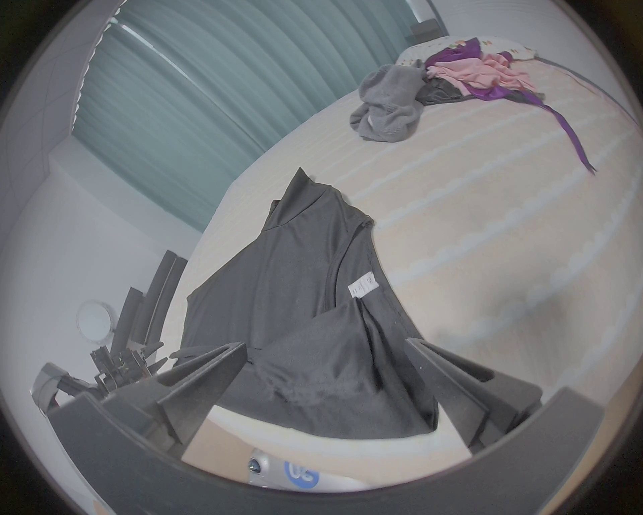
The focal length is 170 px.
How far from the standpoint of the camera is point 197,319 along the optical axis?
0.398 m

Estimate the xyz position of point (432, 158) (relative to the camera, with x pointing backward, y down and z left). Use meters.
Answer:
(-0.210, -0.147, -0.166)

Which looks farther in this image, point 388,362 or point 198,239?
point 198,239

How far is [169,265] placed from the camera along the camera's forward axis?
5.826 feet

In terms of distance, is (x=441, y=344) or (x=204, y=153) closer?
(x=441, y=344)

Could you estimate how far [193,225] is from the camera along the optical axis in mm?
2224

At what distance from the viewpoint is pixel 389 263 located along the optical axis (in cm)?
18.2

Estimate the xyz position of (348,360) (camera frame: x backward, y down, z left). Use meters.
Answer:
(-0.146, 0.096, -0.025)

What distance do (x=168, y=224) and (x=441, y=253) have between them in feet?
9.646

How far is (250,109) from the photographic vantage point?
1112 mm

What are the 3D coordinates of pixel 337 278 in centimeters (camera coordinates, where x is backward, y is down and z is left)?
(-21.1, 2.6, -1.9)

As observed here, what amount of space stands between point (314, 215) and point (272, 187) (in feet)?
1.093

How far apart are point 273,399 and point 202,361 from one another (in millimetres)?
156

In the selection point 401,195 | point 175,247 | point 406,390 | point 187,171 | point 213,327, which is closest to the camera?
point 406,390

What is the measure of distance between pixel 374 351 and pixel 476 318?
9.2 cm

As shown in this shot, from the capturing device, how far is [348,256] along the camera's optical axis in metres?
0.215

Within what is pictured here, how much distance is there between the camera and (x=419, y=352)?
7.1 cm

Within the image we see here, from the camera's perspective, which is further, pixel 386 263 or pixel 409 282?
pixel 386 263

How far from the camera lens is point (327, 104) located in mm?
1120

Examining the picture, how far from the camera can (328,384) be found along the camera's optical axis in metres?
0.144

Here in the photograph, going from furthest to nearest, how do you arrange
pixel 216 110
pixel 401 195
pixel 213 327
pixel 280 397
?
pixel 216 110, pixel 213 327, pixel 401 195, pixel 280 397

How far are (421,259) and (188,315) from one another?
0.628 meters

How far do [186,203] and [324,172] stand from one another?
2421mm
